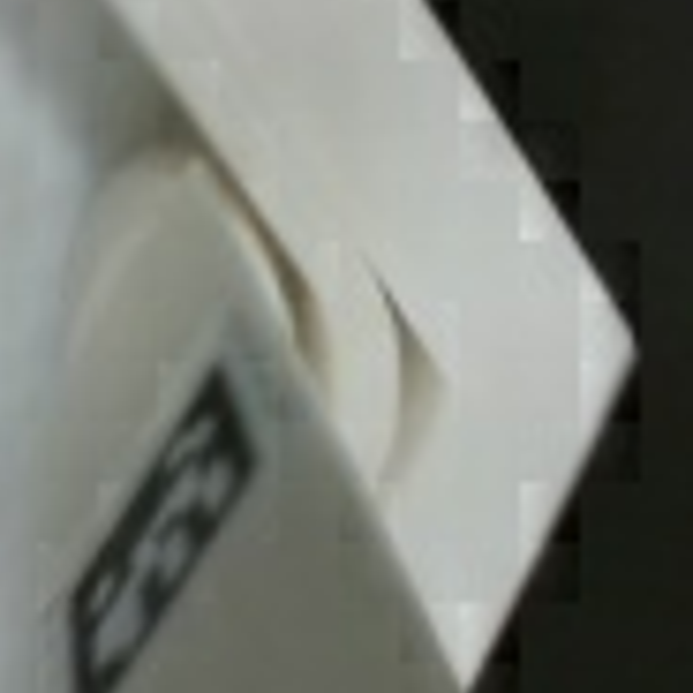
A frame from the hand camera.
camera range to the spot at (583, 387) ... 17.5 centimetres.
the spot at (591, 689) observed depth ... 21.6 centimetres.
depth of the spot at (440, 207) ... 16.6 centimetres.
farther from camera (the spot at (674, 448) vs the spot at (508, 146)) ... The spot at (674, 448).
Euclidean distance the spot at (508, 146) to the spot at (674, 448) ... 6.2 centimetres.
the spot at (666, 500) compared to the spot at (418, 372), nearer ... The spot at (418, 372).
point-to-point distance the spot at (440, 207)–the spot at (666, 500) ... 6.8 centimetres.
